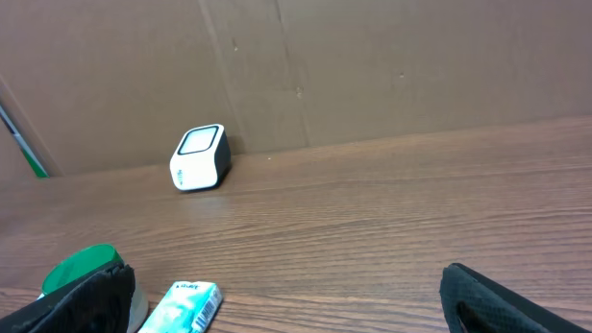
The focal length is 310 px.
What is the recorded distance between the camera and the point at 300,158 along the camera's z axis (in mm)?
622

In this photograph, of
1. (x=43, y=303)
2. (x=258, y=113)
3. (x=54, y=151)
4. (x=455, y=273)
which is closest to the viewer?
(x=43, y=303)

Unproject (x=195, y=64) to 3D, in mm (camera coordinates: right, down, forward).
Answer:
(-207, -210, 637)

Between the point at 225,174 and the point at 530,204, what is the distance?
499 mm

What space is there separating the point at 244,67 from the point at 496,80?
457mm

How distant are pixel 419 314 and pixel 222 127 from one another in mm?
483

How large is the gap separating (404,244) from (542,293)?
12.5 centimetres

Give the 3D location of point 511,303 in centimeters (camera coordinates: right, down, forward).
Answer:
(4.9, 3.1, 7.0)

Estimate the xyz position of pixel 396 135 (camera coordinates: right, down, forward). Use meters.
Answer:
(0.198, -0.061, 0.618)

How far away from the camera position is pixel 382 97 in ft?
1.93

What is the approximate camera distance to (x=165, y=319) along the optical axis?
29.2 centimetres

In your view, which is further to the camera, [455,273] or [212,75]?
[212,75]

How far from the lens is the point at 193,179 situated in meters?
0.57

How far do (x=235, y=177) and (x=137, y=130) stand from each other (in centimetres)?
32.4

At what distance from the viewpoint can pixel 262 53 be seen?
1.956ft

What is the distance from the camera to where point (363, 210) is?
1.392 feet

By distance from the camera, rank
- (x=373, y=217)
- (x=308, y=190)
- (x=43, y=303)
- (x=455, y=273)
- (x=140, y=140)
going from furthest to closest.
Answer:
(x=140, y=140) → (x=308, y=190) → (x=373, y=217) → (x=455, y=273) → (x=43, y=303)

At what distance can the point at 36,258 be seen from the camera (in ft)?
1.64

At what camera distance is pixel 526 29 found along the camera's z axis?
0.49m

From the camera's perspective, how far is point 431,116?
0.59 metres

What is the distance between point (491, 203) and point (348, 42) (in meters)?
0.35

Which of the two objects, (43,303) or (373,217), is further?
(373,217)

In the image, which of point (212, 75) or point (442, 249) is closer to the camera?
point (442, 249)
